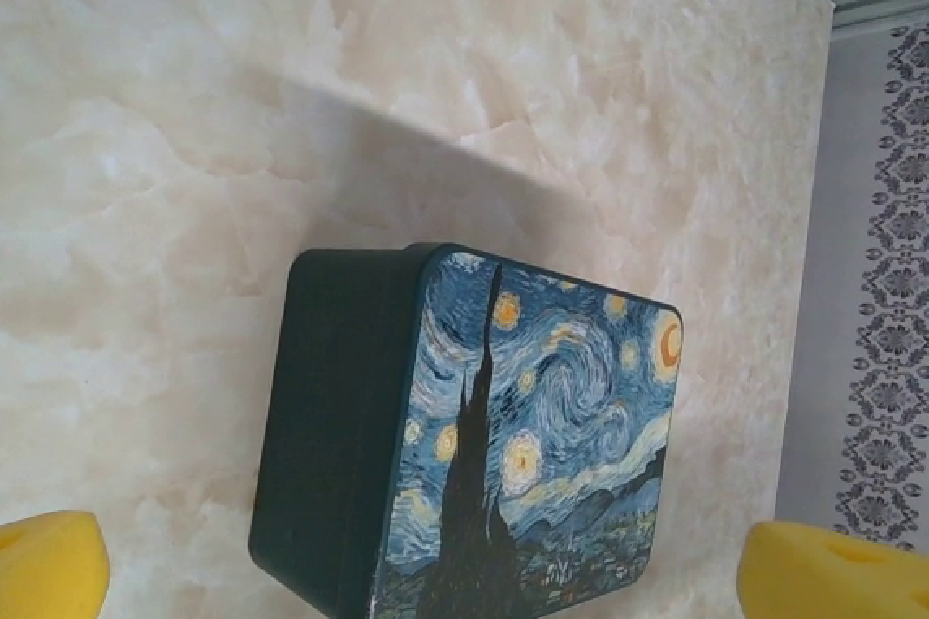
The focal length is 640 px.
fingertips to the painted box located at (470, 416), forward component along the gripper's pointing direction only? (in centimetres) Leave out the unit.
9.9
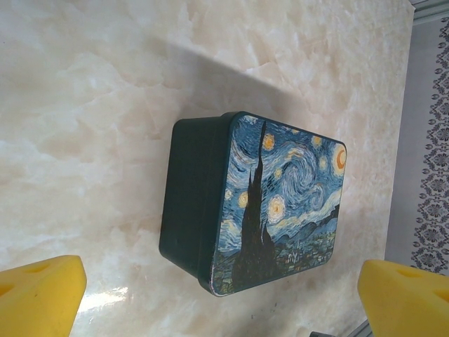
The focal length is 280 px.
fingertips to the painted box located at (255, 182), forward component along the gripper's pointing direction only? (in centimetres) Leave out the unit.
10.7
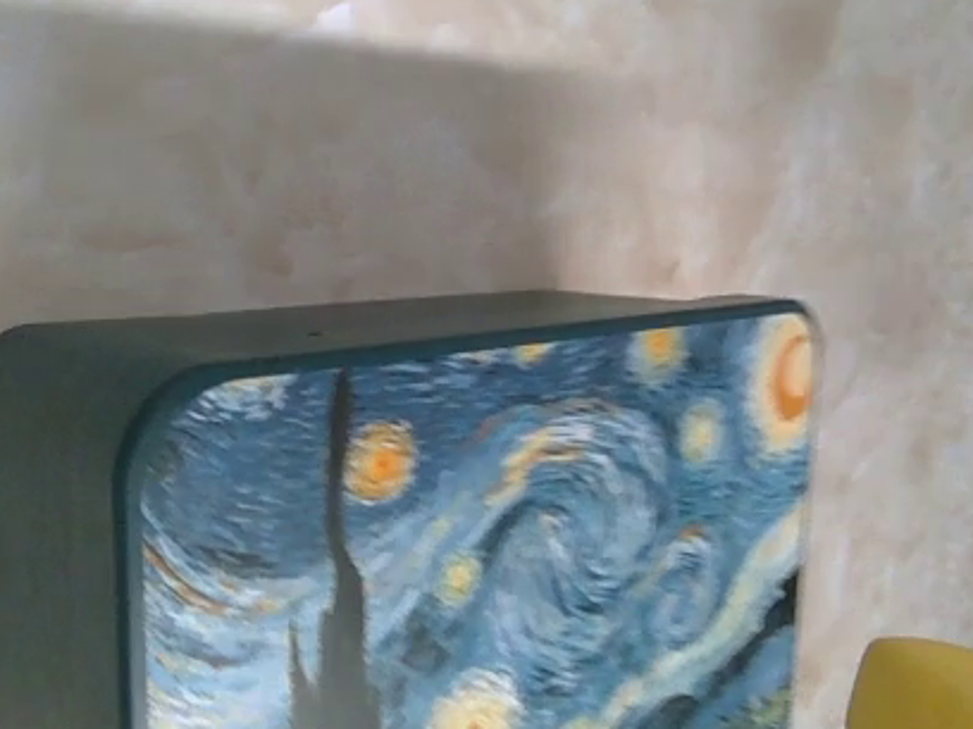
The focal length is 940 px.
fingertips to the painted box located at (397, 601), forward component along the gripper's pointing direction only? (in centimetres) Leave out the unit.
4.2
